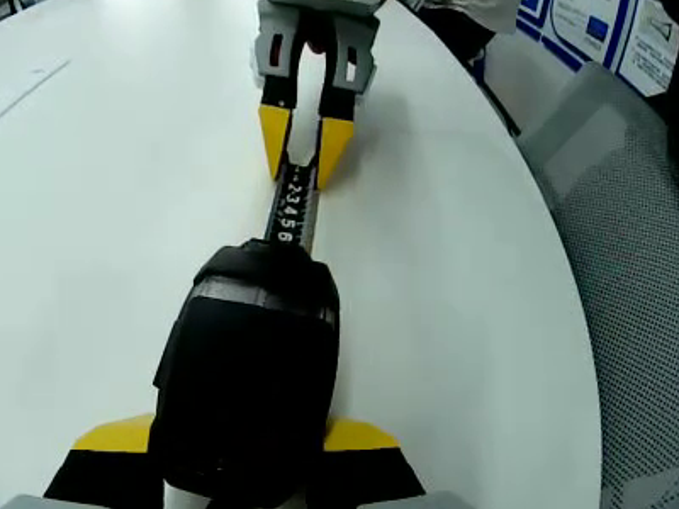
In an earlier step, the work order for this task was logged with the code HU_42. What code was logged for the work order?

The work order was logged with the code HU_42.

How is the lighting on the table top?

It is bright, with the white surface looking washed out in places.

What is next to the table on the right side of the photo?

A grey mesh chair is next to the table on the right.

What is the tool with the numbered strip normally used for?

Measuring lengths

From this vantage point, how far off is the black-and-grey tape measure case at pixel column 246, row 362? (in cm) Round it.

approximately 8 cm

